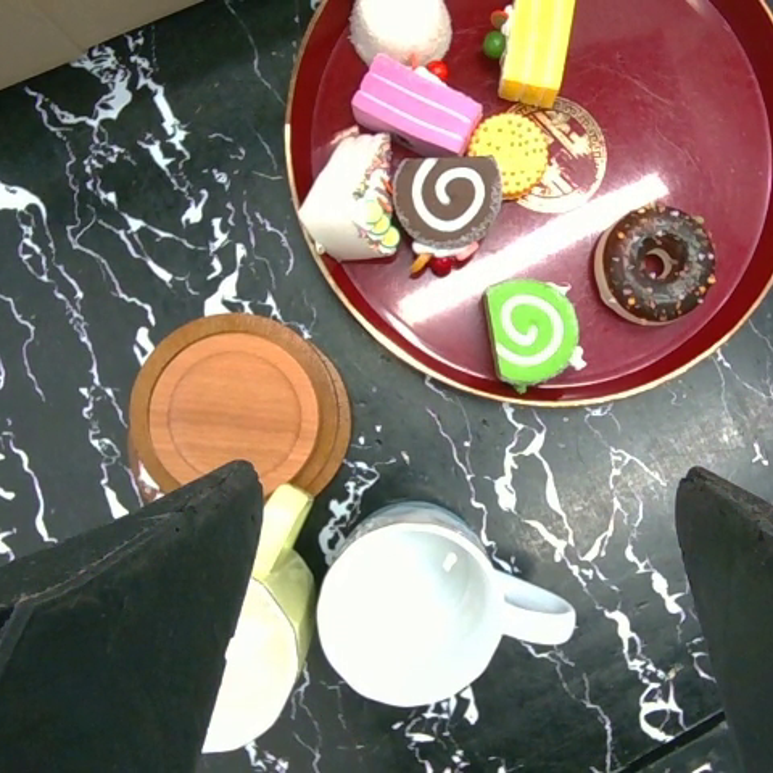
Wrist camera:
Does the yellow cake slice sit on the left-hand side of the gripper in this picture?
no
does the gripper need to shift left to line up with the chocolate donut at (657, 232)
no
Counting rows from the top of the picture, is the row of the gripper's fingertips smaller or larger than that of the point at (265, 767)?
smaller
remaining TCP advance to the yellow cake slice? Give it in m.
0.319 m
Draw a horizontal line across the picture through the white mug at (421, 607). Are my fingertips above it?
yes
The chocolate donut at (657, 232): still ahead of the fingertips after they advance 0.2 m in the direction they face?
yes
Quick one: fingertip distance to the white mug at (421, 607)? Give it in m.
0.211 m
